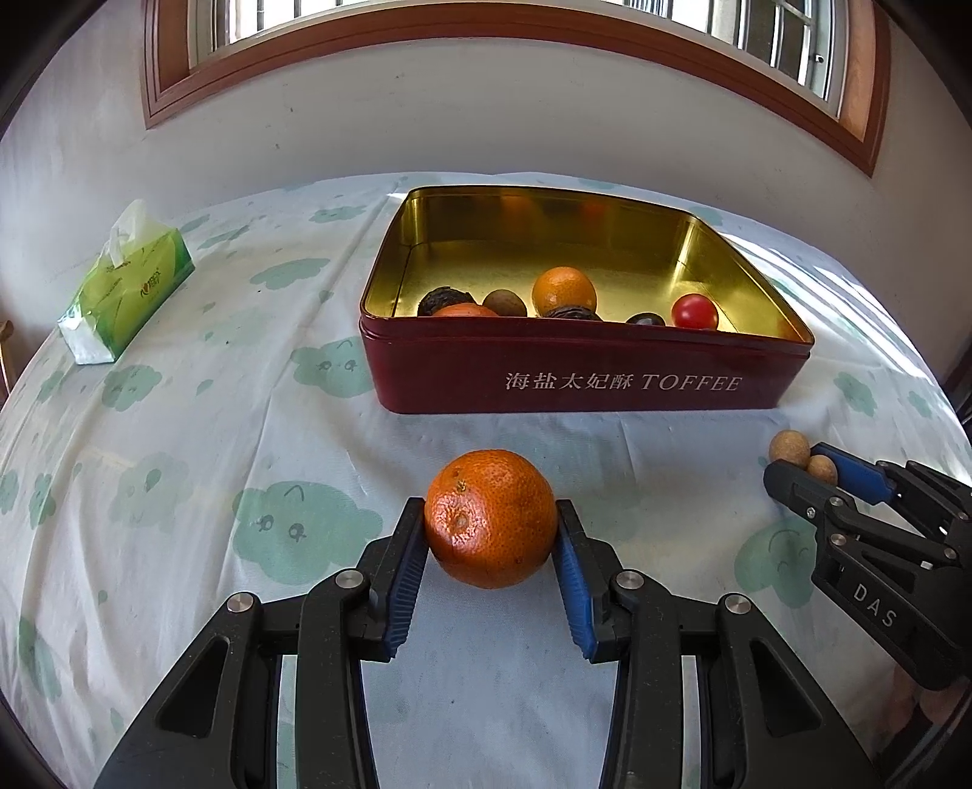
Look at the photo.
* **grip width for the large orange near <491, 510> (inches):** 1.5
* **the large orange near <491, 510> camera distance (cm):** 9.7
